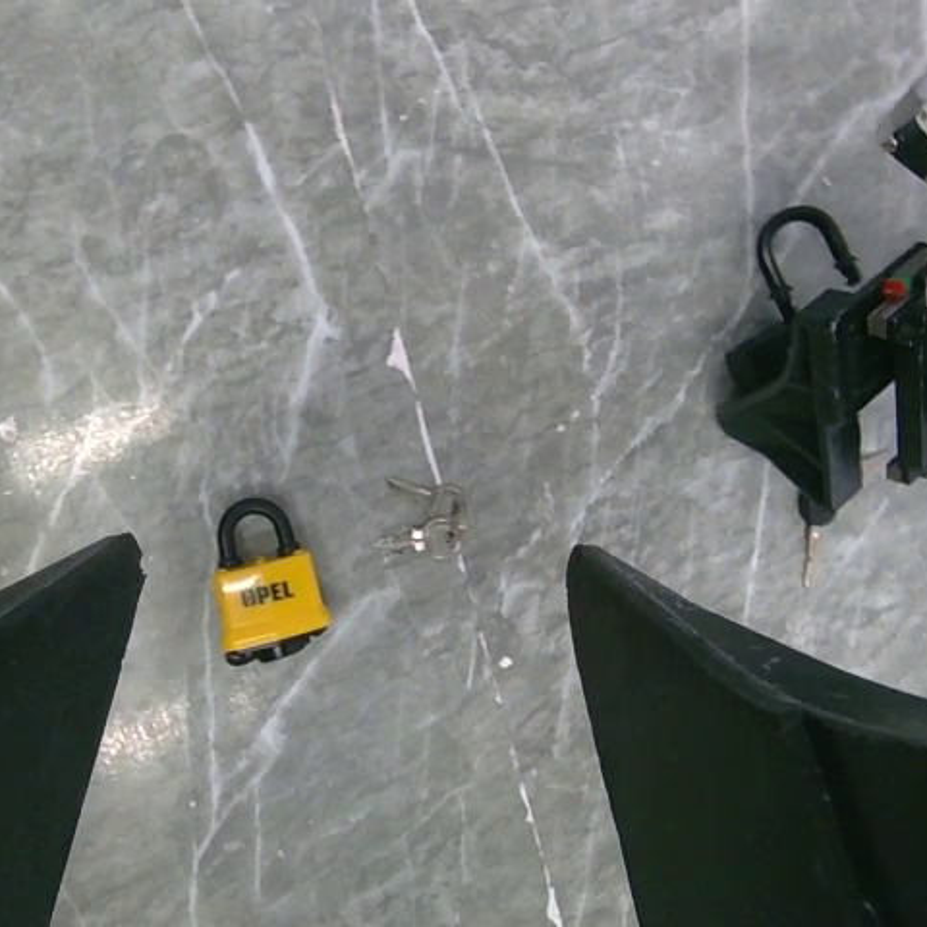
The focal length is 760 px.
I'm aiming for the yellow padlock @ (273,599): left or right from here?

Left!

